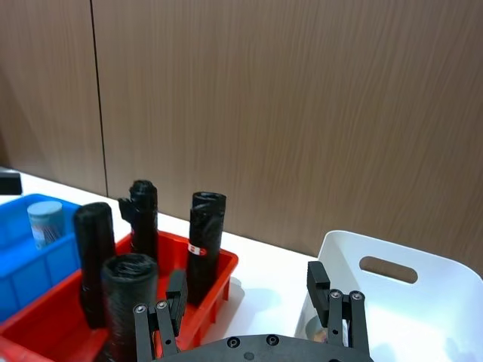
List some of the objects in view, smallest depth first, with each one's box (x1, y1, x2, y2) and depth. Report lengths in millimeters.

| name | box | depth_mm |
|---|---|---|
| black plastic bag roll | [96, 253, 158, 362] | 238 |
| black plastic bag roll | [73, 202, 115, 329] | 326 |
| red plastic bin | [0, 232, 238, 362] | 345 |
| blue plastic bin | [0, 194, 80, 322] | 384 |
| black plastic bag roll | [187, 192, 226, 305] | 384 |
| white plastic bin | [296, 231, 483, 362] | 413 |
| black plastic bag roll | [118, 180, 158, 262] | 414 |
| light blue jar | [27, 201, 64, 250] | 470 |

